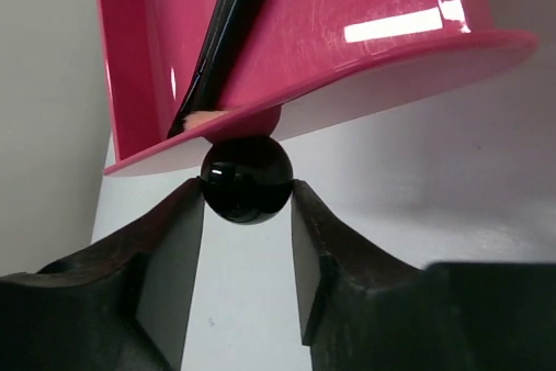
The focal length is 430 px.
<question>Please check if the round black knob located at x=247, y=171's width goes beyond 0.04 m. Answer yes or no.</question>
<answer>no</answer>
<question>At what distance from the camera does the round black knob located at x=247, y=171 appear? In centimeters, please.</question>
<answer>14 cm</answer>
